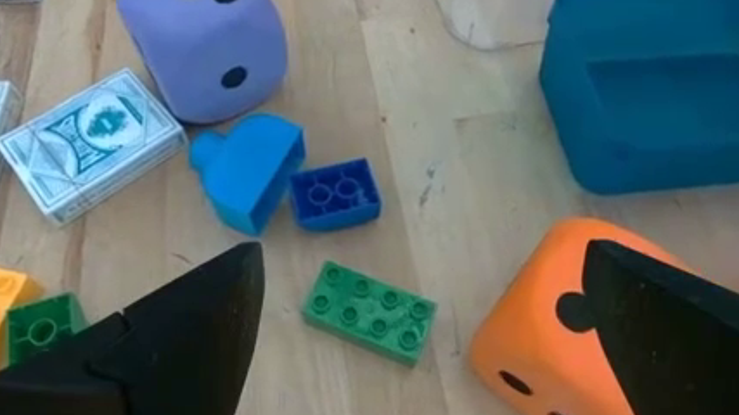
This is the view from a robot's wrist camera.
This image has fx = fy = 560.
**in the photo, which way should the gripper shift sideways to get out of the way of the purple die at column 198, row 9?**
Right

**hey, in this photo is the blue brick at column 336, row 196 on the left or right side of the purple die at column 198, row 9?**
Right

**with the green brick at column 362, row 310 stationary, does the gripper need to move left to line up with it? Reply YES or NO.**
YES

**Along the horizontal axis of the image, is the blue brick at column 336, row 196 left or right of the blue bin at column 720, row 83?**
Left

